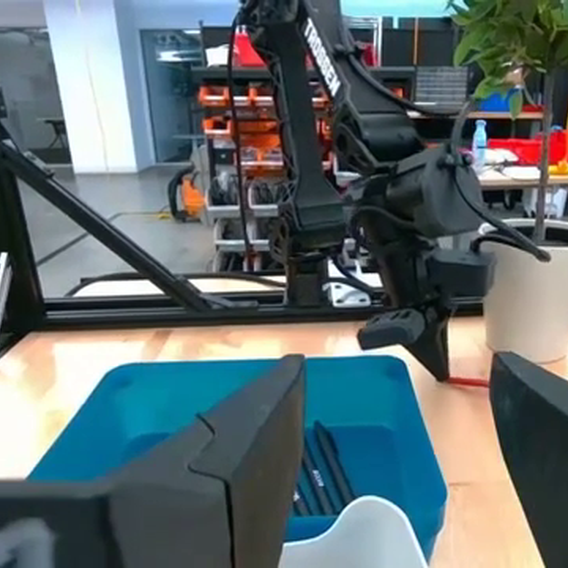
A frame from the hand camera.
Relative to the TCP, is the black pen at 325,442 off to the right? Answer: Nope
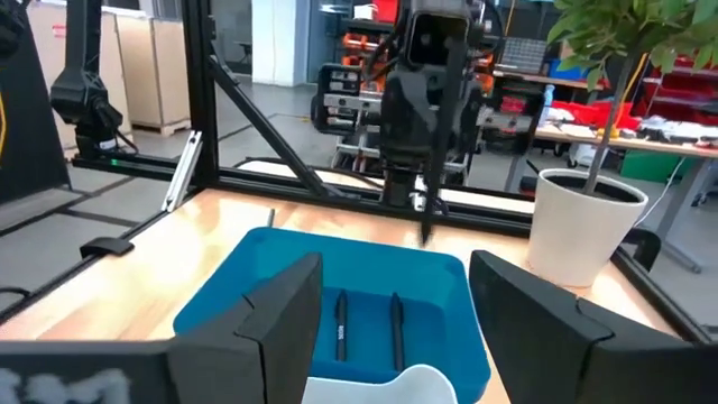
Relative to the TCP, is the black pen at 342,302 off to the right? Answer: Nope
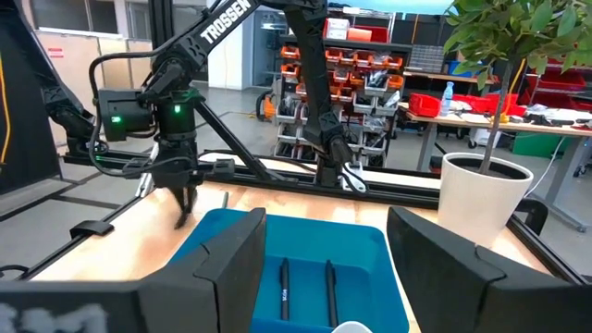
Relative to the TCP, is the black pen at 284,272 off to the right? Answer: Nope
